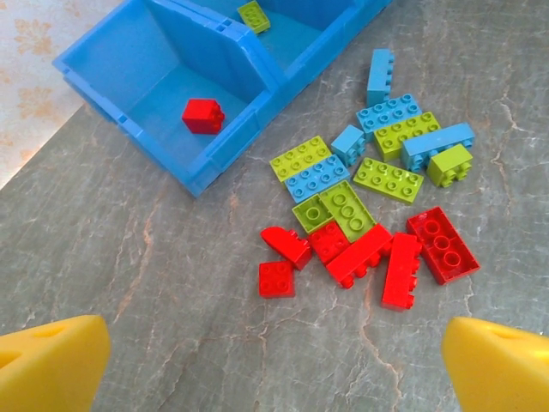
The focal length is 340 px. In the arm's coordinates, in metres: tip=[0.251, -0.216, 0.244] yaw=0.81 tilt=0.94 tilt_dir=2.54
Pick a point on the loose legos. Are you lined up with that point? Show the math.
Loose legos: pixel (369, 215)
Spot straight below the gripper: (334, 363)
Gap right in the picture ~ 0.046 m
Gap up in the picture ~ 0.131 m
Picture right, in the arm's axes = (cos(yaw), sin(yaw)) = (cos(0.81), sin(0.81)) = (0.689, 0.724)
Picture up, in the arm's axes = (-sin(yaw), cos(yaw)) = (-0.724, 0.689)
Move = gap right * picture right + gap up * picture up = 0.046 * (0.689, 0.724) + 0.131 * (-0.724, 0.689) = (-0.063, 0.124) m
Target = tip + move = (0.251, -0.216) + (-0.063, 0.124) = (0.188, -0.092) m
Length of the move = sqrt((-0.063)**2 + 0.124**2) = 0.139 m
Lined up (within 0.02 m)? 0.139 >= 0.02, so no
